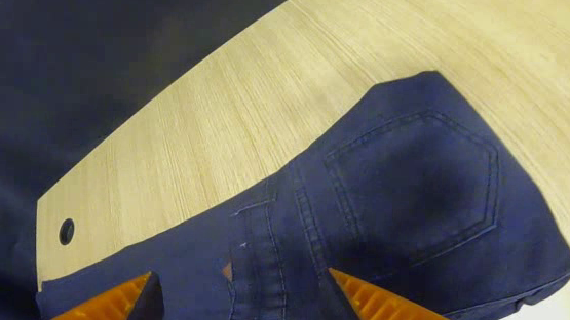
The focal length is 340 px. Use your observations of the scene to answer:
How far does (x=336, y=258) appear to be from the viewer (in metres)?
0.231

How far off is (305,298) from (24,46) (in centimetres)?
46.1

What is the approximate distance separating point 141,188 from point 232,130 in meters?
0.162

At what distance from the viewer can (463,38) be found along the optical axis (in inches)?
10.55

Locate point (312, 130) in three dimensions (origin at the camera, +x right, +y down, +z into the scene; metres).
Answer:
(0.028, -0.032, 0.323)

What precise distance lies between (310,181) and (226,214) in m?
0.098

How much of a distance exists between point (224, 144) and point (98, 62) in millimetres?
228

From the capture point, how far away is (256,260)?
0.266 meters

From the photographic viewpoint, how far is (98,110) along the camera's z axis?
1.526 ft

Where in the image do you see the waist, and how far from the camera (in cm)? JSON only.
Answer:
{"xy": [257, 279], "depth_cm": 25.3}

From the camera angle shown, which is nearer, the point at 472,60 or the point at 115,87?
the point at 472,60

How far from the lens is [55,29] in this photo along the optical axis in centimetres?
30.5

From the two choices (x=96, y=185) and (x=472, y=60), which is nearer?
(x=472, y=60)

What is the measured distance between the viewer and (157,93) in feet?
1.585

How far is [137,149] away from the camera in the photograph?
461mm

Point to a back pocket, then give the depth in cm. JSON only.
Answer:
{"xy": [413, 187], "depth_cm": 22.2}

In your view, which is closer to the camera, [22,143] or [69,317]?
[69,317]

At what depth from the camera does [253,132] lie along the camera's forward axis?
36.2 centimetres

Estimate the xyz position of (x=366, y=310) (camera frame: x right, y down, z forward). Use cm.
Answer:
(3.4, 6.6, 11.2)
